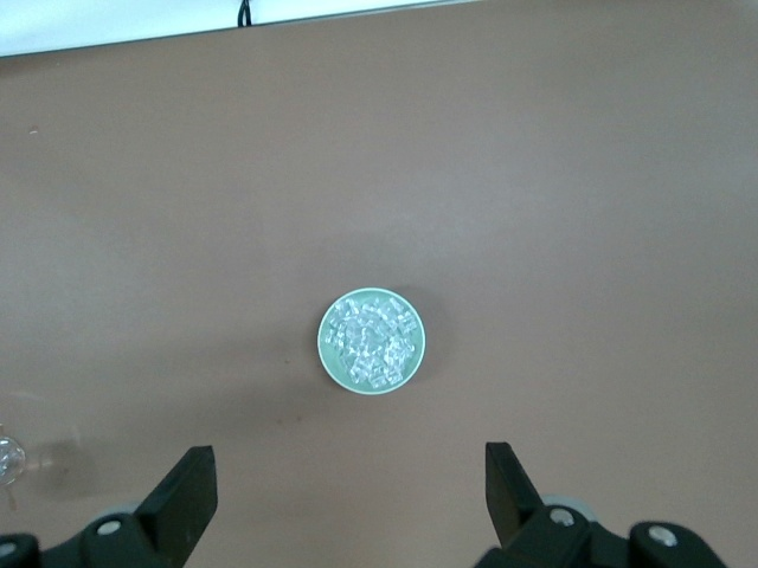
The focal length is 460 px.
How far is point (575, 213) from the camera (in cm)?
62.1
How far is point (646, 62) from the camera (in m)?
0.612
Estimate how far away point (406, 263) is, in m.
0.623
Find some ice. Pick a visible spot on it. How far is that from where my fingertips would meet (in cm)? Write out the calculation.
Where the fingertips would meet: pixel (351, 452), depth ≈ 16.4 cm
Ice: pixel (373, 341), depth ≈ 58.9 cm
Ahead = object depth − fingertip depth = 58.9 − 16.4 = 42.5 cm
Right of the fingertips ≈ 0.0 cm
Down from the fingertips ≈ 1.2 cm
Distance = √(ahead² + right² + down²) = √(42.5² + 0.0² + 1.2²) = 42.5 cm
